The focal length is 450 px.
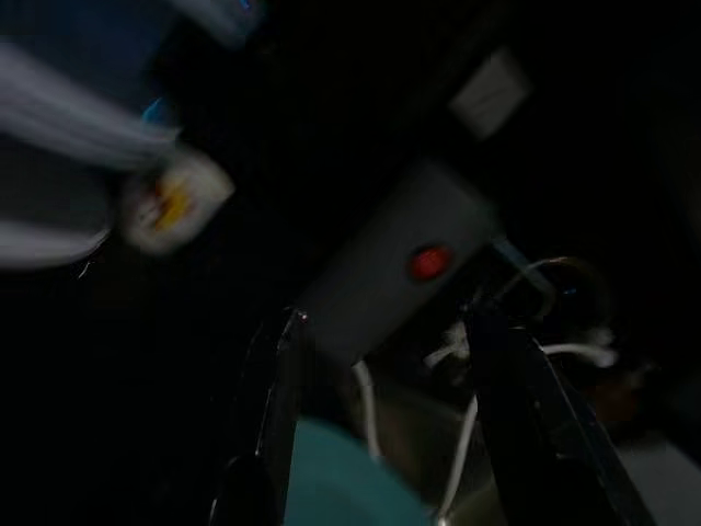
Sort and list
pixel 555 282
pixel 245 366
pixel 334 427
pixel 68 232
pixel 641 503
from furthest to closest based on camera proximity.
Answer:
1. pixel 555 282
2. pixel 334 427
3. pixel 68 232
4. pixel 245 366
5. pixel 641 503

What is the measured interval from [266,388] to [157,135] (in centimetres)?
26.0

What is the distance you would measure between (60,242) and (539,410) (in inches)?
12.96

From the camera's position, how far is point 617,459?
6.3 cm

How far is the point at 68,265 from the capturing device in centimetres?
30.8

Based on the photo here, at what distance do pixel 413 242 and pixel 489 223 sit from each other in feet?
0.282

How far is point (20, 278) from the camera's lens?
0.266 meters

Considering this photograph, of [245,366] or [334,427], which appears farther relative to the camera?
[334,427]

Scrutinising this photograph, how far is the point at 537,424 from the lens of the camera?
6.9 cm

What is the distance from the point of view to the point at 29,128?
22.3 centimetres

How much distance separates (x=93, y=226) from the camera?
1.120 ft

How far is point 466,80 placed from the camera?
544mm

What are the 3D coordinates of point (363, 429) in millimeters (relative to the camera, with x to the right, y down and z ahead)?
(7, 213, 549)

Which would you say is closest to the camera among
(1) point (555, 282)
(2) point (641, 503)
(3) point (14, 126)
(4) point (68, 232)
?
(2) point (641, 503)

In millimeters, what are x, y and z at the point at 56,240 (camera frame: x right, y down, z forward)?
(-206, -12, 298)

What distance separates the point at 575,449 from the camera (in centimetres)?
6.4

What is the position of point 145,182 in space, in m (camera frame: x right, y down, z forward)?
(-0.184, -0.066, 0.379)

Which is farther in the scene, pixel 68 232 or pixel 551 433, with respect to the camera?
pixel 68 232

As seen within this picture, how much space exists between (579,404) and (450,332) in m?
0.629

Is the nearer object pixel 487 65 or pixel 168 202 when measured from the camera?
pixel 168 202

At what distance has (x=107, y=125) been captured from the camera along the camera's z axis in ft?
0.817

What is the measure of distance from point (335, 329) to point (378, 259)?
0.092 metres

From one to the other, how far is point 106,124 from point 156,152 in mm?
45
